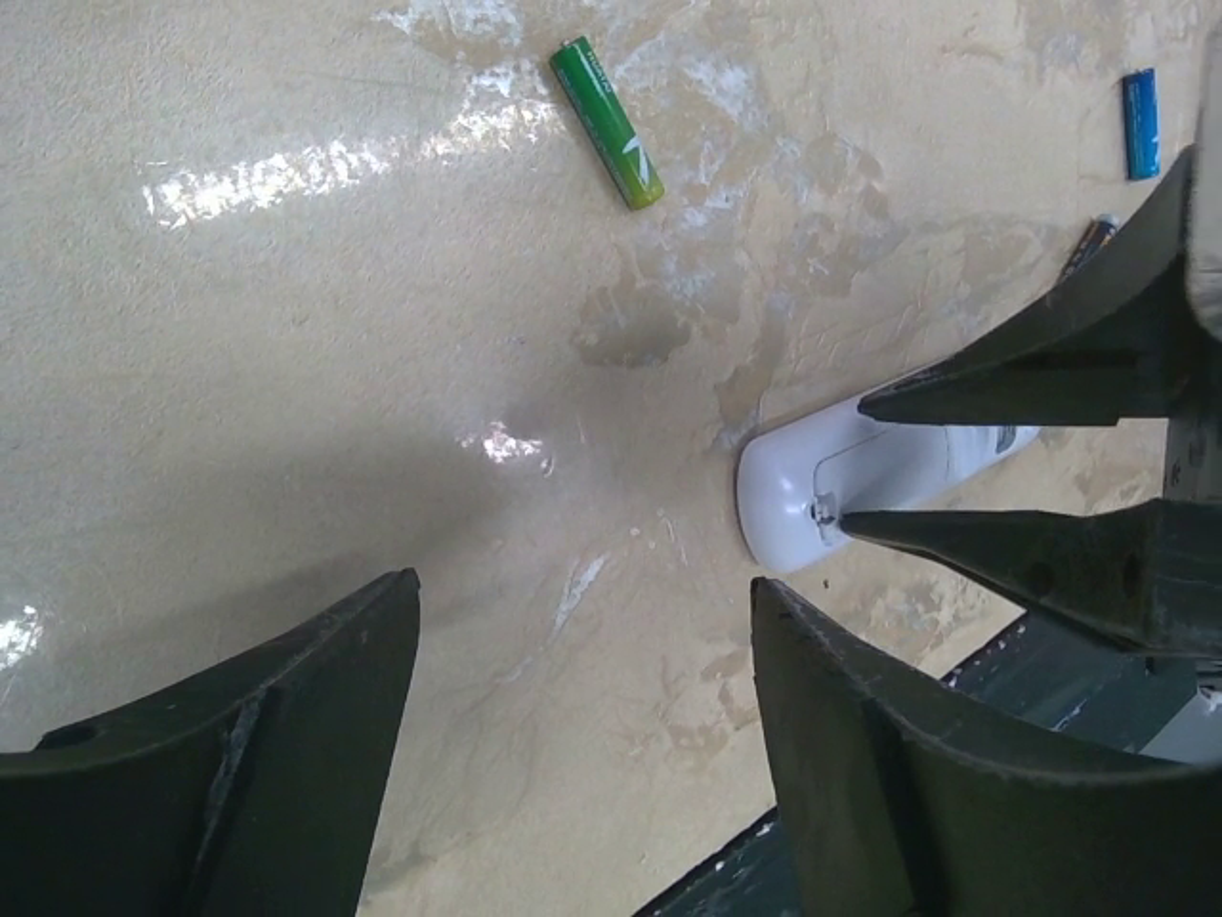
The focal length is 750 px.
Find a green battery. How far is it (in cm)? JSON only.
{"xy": [608, 125], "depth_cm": 18.6}
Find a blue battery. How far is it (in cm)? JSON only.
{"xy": [1140, 125], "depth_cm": 30.6}
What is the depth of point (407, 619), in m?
0.140
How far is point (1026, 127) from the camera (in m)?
0.280
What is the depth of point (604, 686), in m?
0.225
